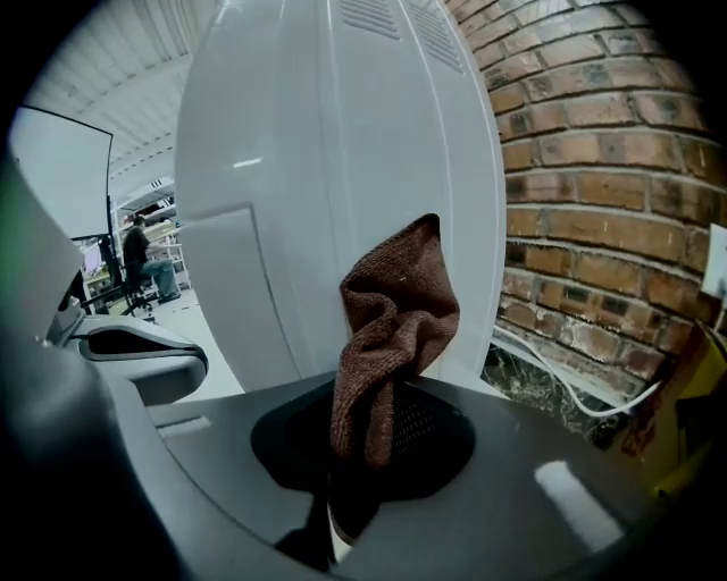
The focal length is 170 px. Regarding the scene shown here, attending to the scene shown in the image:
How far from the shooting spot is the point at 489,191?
0.453ft

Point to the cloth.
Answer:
(393, 325)

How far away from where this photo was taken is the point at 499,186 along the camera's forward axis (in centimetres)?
13.9

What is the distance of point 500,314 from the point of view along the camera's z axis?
0.32 m

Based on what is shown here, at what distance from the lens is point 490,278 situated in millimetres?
169

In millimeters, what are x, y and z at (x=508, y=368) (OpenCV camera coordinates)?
(313, 180, 291)

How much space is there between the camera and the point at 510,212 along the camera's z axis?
250 millimetres

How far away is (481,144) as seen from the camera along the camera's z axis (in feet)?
0.39

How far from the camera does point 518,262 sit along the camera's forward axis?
260mm

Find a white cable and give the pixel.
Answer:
(595,413)

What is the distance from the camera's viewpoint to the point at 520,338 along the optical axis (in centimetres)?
27.3
